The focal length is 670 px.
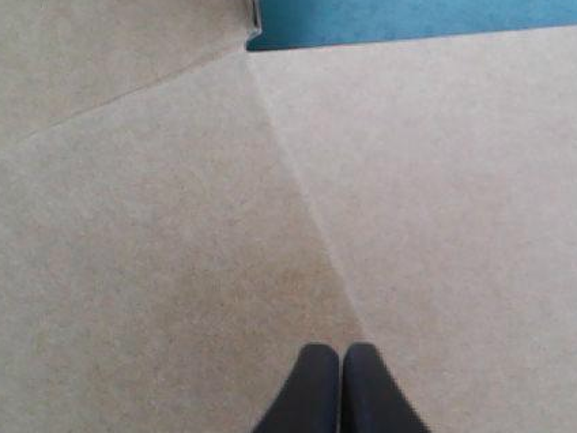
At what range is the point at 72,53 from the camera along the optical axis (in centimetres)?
17.1

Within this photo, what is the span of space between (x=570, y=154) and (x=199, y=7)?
0.099m

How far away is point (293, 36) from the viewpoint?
0.175 meters

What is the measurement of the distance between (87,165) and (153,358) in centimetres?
5.2

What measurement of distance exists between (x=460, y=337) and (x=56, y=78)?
12.3 centimetres

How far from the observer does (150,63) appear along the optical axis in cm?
16.9

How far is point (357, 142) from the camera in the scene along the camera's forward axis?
0.565ft

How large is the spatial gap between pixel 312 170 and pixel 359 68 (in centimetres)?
2.9

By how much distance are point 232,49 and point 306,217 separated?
46 mm

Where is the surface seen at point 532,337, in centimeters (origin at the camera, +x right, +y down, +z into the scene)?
(6.4, 3.2, 17.4)

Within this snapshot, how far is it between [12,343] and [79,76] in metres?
0.070

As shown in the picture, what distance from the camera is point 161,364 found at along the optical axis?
0.577 ft

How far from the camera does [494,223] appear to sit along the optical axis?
0.172 metres

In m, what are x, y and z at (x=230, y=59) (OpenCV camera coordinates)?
(-0.014, -0.039, 0.168)

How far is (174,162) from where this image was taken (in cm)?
17.1

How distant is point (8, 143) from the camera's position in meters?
0.174

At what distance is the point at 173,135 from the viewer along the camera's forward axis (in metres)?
0.170

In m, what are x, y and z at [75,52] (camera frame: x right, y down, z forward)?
(-0.052, -0.041, 0.171)
